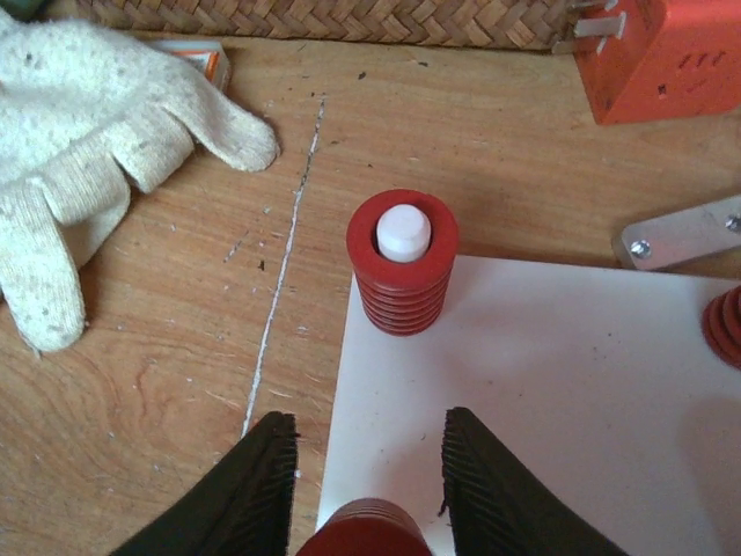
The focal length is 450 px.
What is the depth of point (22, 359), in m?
0.18
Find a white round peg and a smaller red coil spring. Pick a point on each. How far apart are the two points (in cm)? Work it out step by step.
White round peg: pixel (403, 233), depth ~ 11.1 cm
Smaller red coil spring: pixel (403, 283), depth ~ 11.5 cm
Offset in the image plane ~ 1.2 cm
Depth offset = 11.5 - 11.1 = 0.4 cm
Straight-line distance = sqrt(offset in the image plane**2 + depth offset**2) = sqrt(1.2**2 + 0.4**2) = 1.3 cm
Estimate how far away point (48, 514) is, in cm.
16.1
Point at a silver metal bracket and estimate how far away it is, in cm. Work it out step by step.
Position in the image: (683, 233)
Opposite edges: (674, 212), (687, 260)
Size in the image = sqrt((687 - 674)**2 + (260 - 212)**2) = 50 px
True size ~ 2.0 cm
Distance = focal length * true size / size in the image = 450 * 2.0 / 50 = 18.0 cm
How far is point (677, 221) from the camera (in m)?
0.18
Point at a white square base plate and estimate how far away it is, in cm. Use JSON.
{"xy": [556, 382], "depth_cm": 15.2}
